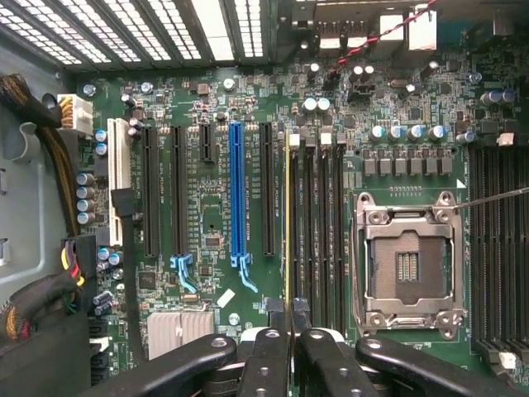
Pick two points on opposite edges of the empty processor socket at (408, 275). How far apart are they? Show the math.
Real size ≈ 8.4 cm
Edges: (407, 205), (409, 327)
Size in pixels = √((409 − 407)² + (327 − 205)²) = 122 px
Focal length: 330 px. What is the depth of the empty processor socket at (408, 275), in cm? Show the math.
Distance from the camera = focal length × real size / size in pixels = 330 × 8.4 / 122 = 22.7 cm
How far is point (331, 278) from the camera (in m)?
0.22
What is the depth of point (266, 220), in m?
0.22
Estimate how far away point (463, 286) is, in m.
0.22
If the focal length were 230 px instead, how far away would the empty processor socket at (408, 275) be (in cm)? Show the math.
Distance from the camera = focal length × real size / size in pixels = 230 × 8.4 / 122 = 15.8 cm
